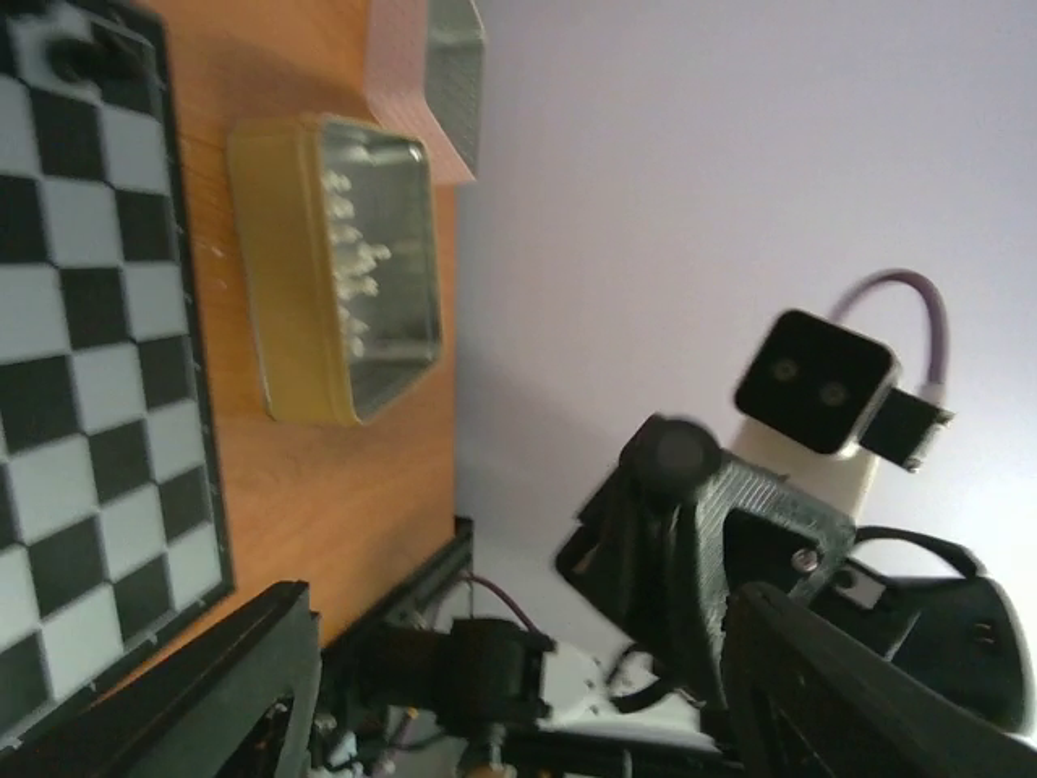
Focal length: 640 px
How long is the small black pawn at (76, 60) physically? Use a full sentence.
The actual length of the small black pawn at (76, 60) is close to 30 mm.
From this vantage point, how far off is the small black pawn at (76, 60)? Use a full sentence.
Relative to the camera, the small black pawn at (76, 60) sits at a depth of 232 mm.
Along the viewing direction, how far away is the board at (114, 527)? Use a full sentence.
The board at (114, 527) has a depth from the camera of 260 mm.
Please determine how far apart the board at (114, 527) and the small black pawn at (76, 60) are. Reply in plain English.
Straight-line distance, the board at (114, 527) to the small black pawn at (76, 60): 181 mm.
